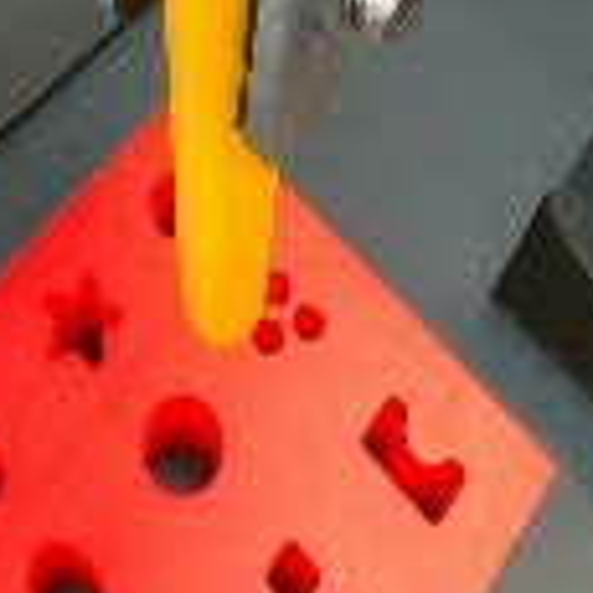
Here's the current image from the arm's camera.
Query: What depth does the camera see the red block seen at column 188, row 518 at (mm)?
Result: Somewhere near 347 millimetres.
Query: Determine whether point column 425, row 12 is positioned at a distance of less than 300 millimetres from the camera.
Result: no
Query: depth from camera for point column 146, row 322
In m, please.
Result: 0.38 metres or so.
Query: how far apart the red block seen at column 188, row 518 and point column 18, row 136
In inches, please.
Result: 8 inches
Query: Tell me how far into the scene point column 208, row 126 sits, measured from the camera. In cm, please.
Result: Looks like 15 centimetres.
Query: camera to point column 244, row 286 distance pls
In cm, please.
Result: Point column 244, row 286 sits about 20 centimetres away.
